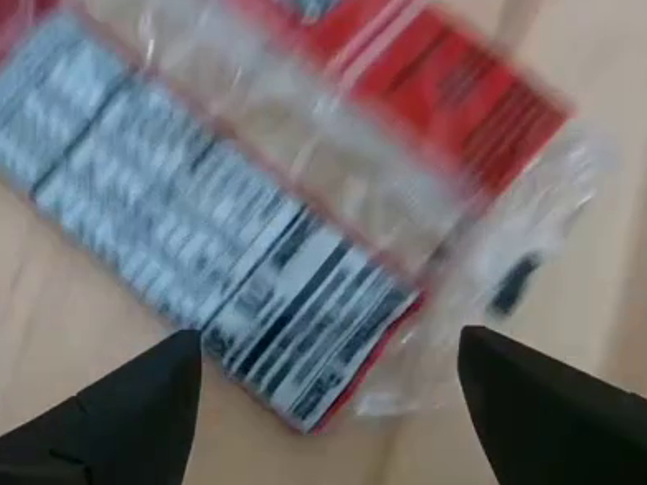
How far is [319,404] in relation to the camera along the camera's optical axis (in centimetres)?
11.8

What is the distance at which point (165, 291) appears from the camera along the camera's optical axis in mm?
119

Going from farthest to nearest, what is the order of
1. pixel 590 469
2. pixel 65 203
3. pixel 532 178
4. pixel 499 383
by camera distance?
pixel 532 178 → pixel 65 203 → pixel 499 383 → pixel 590 469

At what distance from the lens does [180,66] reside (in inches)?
5.11

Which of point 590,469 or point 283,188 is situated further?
point 283,188

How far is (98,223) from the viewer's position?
120mm

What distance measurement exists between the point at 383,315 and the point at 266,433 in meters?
0.038

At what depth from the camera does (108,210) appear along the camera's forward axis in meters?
0.121

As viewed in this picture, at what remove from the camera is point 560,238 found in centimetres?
14.1

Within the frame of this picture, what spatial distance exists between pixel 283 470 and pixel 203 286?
4.5 centimetres

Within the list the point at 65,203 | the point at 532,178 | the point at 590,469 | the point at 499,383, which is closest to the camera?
the point at 590,469

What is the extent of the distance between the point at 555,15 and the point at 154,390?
147 millimetres

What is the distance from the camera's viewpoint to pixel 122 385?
0.247 ft

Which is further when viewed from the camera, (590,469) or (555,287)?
(555,287)

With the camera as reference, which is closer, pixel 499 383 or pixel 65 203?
pixel 499 383

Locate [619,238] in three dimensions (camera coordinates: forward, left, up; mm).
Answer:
(143, -75, 1)

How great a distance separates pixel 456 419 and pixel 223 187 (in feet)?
0.252

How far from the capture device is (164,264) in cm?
12.0

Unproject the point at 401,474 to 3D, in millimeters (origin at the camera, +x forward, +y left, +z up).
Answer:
(121, -18, -53)

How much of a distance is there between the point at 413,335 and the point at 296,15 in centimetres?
8.5

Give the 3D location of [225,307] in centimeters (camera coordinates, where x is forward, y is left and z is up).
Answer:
(11.9, 2.2, -1.5)

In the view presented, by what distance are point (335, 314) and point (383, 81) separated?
0.059 meters

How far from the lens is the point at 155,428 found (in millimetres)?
79
